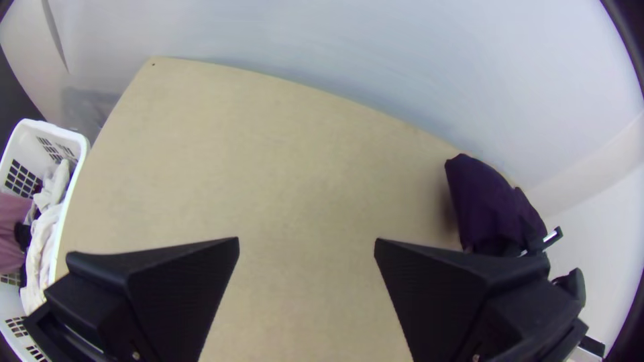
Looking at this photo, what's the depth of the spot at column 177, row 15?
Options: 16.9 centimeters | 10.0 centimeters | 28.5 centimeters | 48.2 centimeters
28.5 centimeters
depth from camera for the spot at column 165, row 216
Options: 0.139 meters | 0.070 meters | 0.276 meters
0.276 meters
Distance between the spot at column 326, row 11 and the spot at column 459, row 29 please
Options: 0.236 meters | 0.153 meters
0.236 meters
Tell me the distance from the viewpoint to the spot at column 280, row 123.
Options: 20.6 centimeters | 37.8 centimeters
37.8 centimeters
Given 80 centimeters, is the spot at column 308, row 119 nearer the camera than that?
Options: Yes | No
Yes
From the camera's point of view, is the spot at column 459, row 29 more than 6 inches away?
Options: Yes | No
Yes
